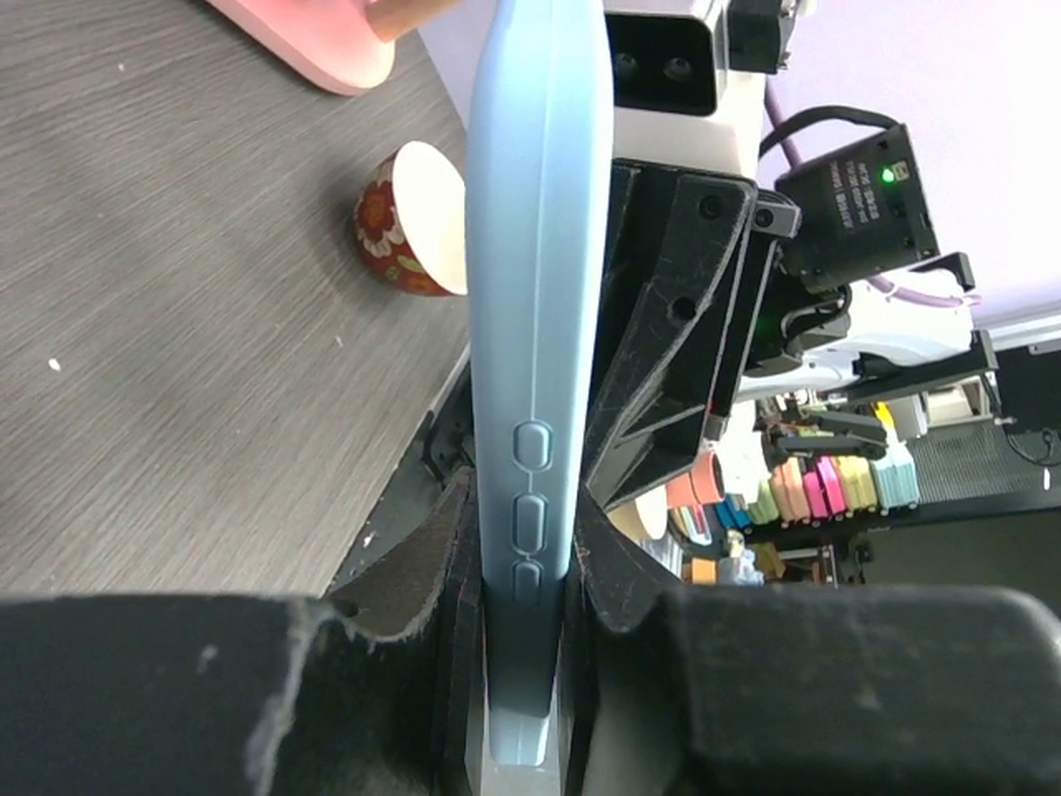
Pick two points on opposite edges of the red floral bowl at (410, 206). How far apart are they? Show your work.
Physical span ≈ 10.4 cm
Edge pixels: (406, 145), (411, 292)
Span in the image = √((411 - 406)² + (292 - 145)²) = 147 px
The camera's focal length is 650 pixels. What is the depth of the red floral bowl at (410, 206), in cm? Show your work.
Depth = focal length × physical span / span in the image = 650 × 10.4 / 147 = 46.0 cm
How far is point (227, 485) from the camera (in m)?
0.35
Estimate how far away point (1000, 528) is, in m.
4.58
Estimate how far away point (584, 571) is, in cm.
8.7
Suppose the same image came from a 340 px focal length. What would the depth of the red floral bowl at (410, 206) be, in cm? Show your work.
Depth = focal length × physical span / span in the image = 340 × 10.4 / 147 = 24.1 cm
